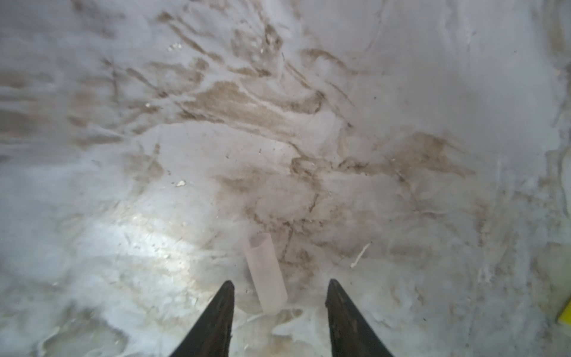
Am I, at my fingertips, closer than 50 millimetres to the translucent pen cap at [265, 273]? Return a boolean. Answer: true
